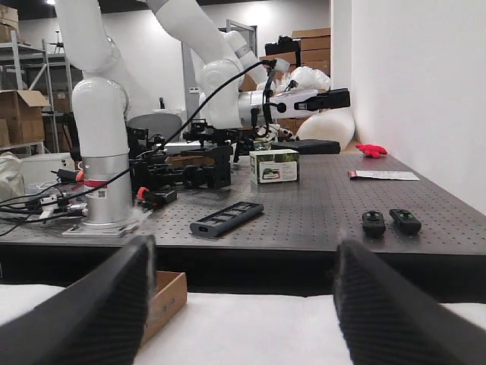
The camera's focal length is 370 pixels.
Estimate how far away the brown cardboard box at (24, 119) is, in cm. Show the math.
True span ≈ 50.1 cm
Opposite edges: (24, 90), (24, 142)
Span in the image = 142 − 90 = 52 px
Distance = focal length × true span / span in the image = 370 × 50.1 / 52 = 356.5 cm
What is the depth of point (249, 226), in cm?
77.5
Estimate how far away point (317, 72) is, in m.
2.850
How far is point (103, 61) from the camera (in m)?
0.758
